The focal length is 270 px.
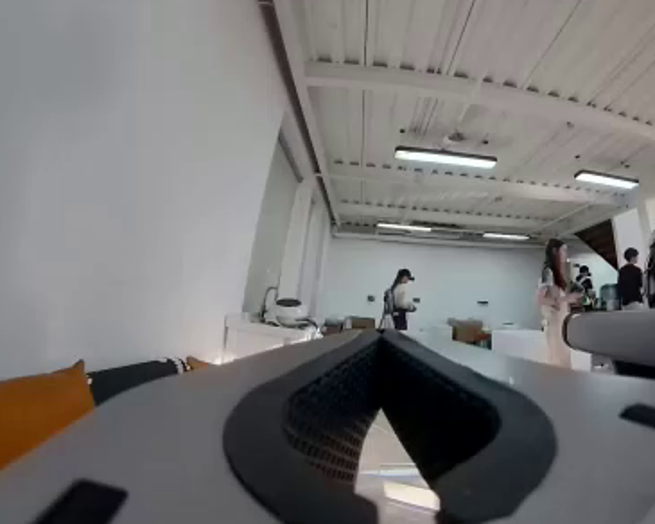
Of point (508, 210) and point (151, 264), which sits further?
point (508, 210)

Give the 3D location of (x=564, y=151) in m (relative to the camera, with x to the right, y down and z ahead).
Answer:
(3.039, -1.308, 2.452)

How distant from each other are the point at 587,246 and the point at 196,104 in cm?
747.0

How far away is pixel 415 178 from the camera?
3.771 m

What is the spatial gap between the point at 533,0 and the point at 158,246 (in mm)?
2631

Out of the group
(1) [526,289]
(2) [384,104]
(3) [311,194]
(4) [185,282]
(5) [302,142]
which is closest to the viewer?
(4) [185,282]

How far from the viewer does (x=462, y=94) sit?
1.802 m

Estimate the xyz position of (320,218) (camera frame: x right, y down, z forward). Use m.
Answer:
(-0.145, -0.808, 5.022)

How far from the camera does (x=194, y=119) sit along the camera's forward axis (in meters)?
1.138

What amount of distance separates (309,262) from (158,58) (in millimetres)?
4112

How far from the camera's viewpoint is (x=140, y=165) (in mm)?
908

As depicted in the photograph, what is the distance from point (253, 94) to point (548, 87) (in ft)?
8.457

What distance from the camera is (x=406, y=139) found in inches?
116.78

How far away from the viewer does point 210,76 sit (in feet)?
3.757

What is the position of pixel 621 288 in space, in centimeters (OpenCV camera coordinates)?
(520.4, 82.4, 325.4)

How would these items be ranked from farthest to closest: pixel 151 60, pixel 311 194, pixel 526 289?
pixel 526 289 → pixel 311 194 → pixel 151 60

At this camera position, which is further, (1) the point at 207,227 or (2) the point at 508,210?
(2) the point at 508,210

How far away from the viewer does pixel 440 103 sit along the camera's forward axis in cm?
220.5

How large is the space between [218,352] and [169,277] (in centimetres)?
70.4

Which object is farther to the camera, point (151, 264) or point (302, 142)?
point (302, 142)

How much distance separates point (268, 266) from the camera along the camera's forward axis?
318.5 centimetres

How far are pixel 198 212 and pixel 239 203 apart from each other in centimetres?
46.8

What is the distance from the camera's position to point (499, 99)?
1.749 m
